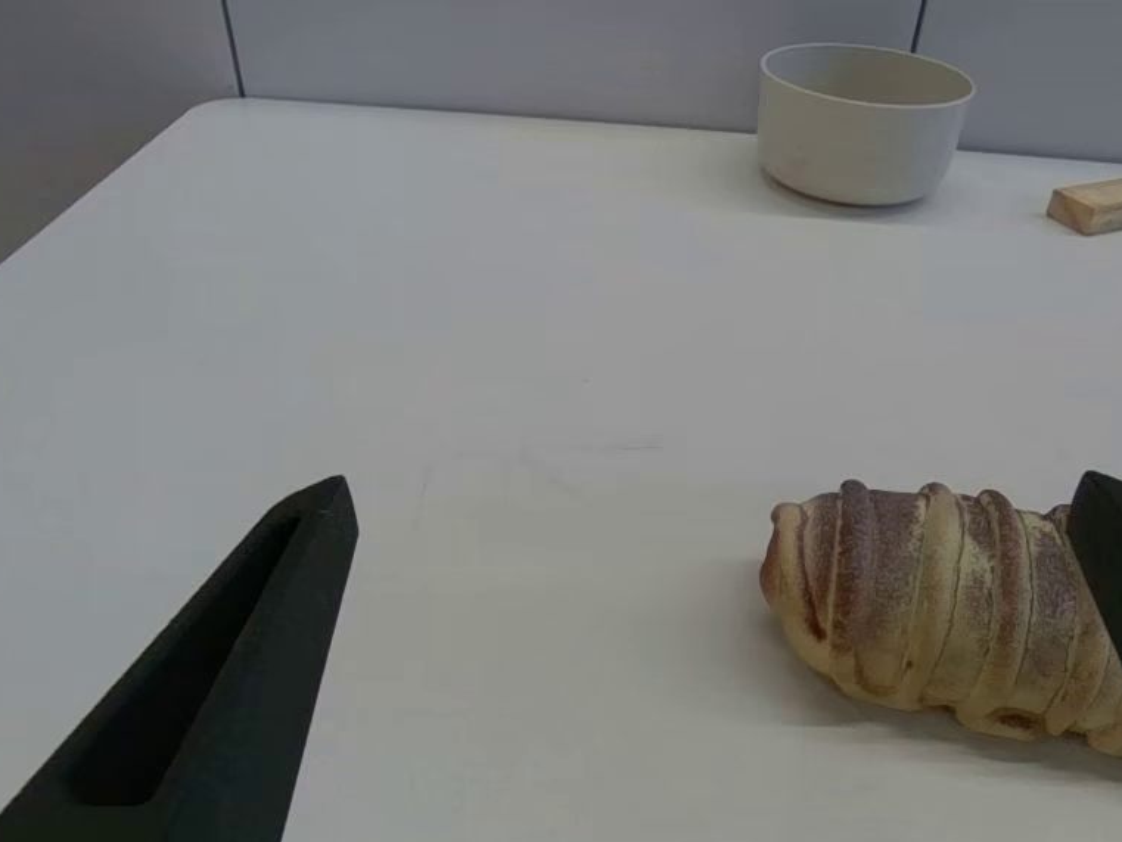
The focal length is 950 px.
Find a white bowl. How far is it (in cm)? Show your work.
Position in the image: (858, 105)
Edge pixels: (758, 117), (958, 132)
Apparent size = sqrt((958 - 758)^2 + (132 - 117)^2) = 201 px
Actual size: about 10.1 cm
Distance = focal length * actual size / apparent size = 950 * 10.1 / 201 = 47.7 cm
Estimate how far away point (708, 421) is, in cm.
34.6
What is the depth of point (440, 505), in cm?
30.2
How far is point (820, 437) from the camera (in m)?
0.34
